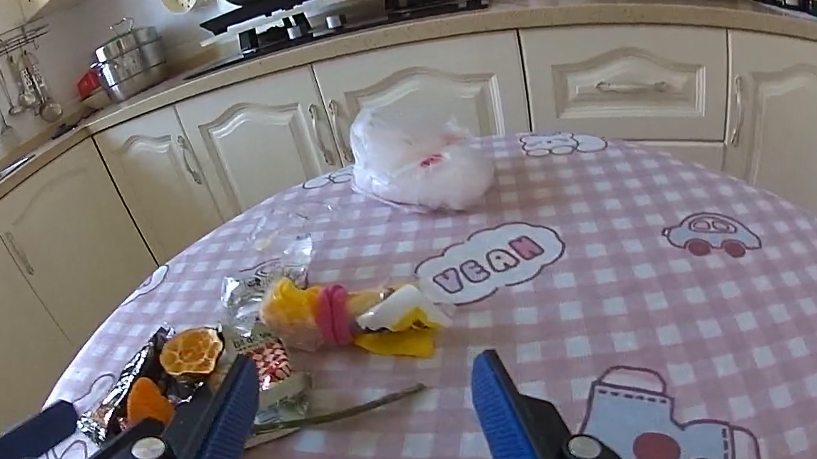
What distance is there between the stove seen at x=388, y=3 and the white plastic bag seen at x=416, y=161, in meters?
My estimate is 0.865 meters.
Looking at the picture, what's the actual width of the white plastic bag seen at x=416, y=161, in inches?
4.2 inches wide.
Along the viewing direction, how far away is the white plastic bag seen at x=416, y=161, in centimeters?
It's roughly 30.2 centimeters from the lens.
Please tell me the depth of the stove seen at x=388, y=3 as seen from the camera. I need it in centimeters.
It's 96.9 centimeters away.
